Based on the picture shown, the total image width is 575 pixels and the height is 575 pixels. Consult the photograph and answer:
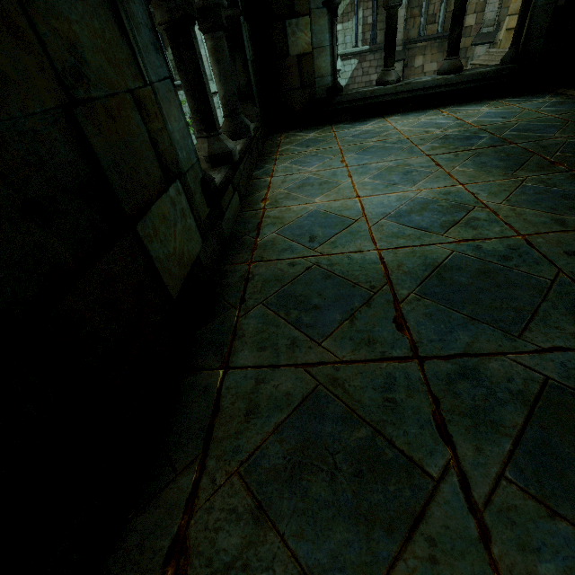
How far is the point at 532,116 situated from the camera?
12.0 feet

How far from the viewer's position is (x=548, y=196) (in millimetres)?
2111

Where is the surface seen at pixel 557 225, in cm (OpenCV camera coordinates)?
(171, -39, 182)

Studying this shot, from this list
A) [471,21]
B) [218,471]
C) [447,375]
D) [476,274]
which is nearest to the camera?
[218,471]

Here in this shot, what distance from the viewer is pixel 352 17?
15664mm

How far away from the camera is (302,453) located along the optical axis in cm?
102

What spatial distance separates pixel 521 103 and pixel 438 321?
4.86 meters

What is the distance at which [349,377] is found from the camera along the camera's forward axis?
122 centimetres

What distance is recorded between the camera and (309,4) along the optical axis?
415cm

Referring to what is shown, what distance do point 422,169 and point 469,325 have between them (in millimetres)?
2096

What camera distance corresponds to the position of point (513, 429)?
0.98 m

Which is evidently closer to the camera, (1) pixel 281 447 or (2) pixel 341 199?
(1) pixel 281 447

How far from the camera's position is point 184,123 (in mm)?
1708

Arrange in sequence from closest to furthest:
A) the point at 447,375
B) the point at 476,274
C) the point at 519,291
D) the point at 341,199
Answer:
the point at 447,375
the point at 519,291
the point at 476,274
the point at 341,199

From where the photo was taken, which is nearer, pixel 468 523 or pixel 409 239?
pixel 468 523

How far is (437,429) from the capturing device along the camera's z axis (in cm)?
101

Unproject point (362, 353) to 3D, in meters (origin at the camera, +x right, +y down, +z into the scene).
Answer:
(0.34, 0.30, 1.30)

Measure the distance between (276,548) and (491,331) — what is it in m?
1.19

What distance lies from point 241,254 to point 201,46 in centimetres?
2016

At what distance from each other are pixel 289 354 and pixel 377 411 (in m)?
0.45

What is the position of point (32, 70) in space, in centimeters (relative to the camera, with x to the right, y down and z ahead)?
(-70, -60, 79)

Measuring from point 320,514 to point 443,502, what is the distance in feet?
1.21

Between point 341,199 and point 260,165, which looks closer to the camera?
point 341,199
